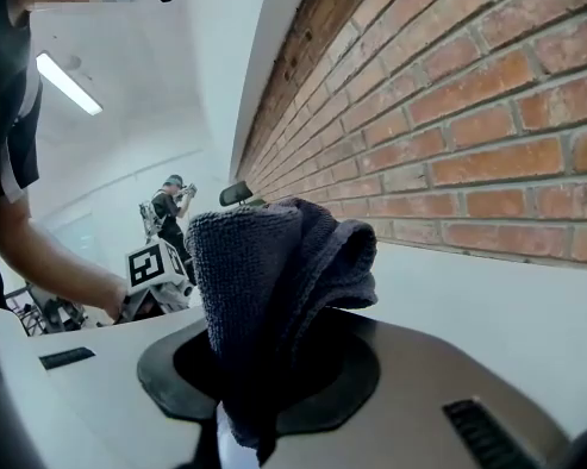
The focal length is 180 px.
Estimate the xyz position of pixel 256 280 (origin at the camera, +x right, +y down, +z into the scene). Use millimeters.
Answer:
(-13, 17, 66)

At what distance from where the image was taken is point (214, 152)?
7.535ft

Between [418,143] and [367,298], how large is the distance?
1.123ft

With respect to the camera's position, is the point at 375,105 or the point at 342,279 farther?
the point at 375,105

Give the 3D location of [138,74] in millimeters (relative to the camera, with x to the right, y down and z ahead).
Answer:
(-1768, -1863, 1114)

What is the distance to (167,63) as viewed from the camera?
121.9 cm

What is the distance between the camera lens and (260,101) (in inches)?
28.27

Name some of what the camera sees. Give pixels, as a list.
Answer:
- brick wall [474, 118]

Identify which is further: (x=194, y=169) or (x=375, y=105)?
(x=194, y=169)

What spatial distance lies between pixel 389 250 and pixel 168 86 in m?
3.031

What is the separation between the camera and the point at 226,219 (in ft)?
0.191

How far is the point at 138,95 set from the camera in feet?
4.674

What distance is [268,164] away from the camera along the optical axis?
3.535 feet

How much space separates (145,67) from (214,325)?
107.11 inches

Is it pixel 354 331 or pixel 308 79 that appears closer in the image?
pixel 354 331

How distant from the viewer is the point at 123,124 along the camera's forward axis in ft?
5.329

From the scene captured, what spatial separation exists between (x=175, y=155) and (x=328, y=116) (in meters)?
2.538

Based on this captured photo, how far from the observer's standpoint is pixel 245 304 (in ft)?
0.214
